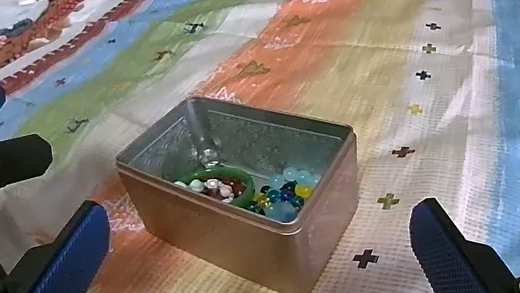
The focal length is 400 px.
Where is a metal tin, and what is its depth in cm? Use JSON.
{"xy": [283, 257], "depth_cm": 20.2}
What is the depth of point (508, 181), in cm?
26.4
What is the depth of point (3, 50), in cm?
63.7
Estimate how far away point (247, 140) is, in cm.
30.8
